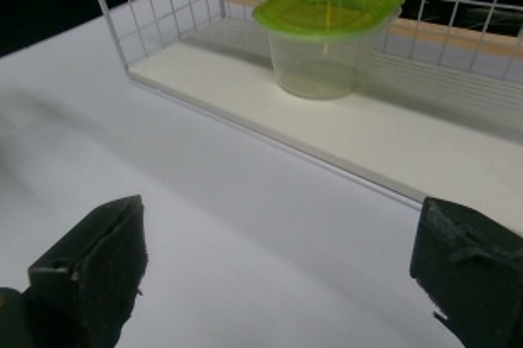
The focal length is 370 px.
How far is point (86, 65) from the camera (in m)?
0.44
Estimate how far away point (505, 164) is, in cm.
23.2
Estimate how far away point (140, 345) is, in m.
0.19
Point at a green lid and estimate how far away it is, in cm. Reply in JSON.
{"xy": [311, 19], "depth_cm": 28.0}
